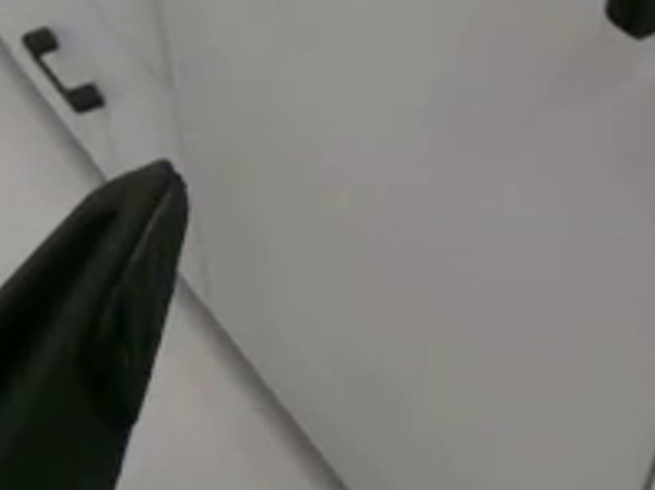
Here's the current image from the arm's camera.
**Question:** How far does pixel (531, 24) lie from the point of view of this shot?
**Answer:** 31.0 cm or so.

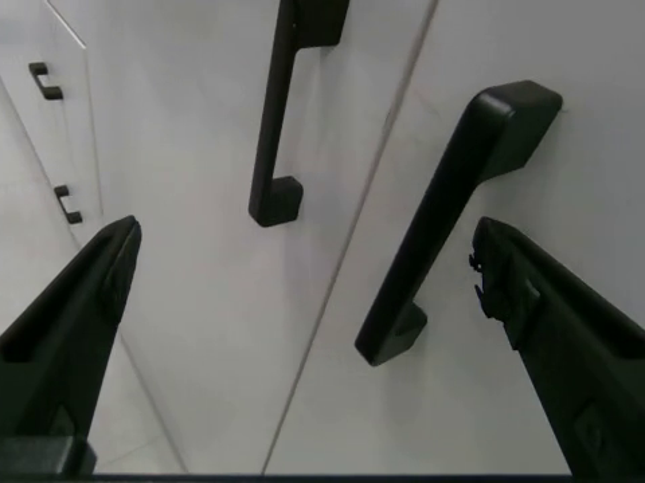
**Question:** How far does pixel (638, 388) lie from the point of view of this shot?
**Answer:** 7.3 cm or so.

